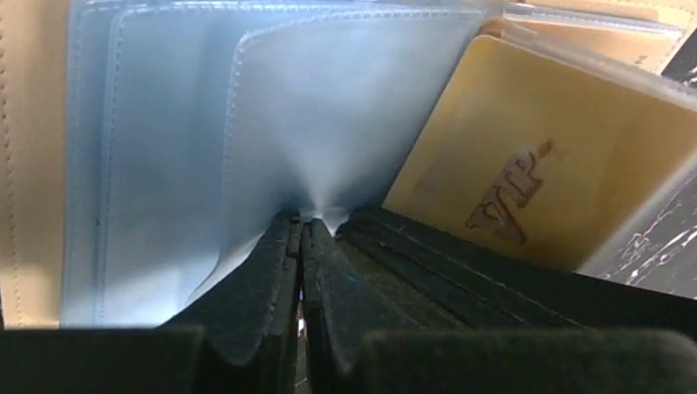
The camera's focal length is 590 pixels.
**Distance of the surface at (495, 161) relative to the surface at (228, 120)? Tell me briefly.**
About 0.061 m apart.

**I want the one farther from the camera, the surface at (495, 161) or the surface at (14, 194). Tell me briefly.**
Probably the surface at (495, 161).

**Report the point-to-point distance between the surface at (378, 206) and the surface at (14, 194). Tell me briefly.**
About 0.086 m, straight-line.

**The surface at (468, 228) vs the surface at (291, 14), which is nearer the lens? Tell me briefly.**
Should be the surface at (291, 14).

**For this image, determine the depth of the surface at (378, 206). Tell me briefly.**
It's roughly 0.155 m from the lens.

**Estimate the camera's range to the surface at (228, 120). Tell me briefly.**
0.112 m or so.

